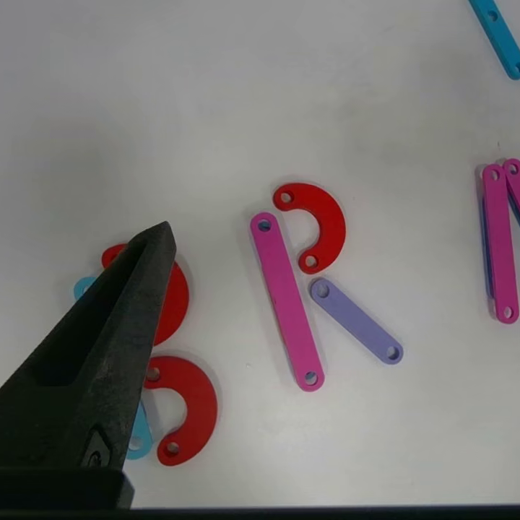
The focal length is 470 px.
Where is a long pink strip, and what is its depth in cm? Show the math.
Position in the image: (498, 240)
Edge pixels: (491, 165), (506, 323)
Apparent span = √((506 - 491)² + (323 - 165)²) = 159 px
Actual span ≈ 13.0 cm
Depth = focal length · actual span / apparent span = 470 · 13.0 / 159 = 38.4 cm
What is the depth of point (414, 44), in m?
0.390
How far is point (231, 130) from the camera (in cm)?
34.5
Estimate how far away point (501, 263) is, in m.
0.374
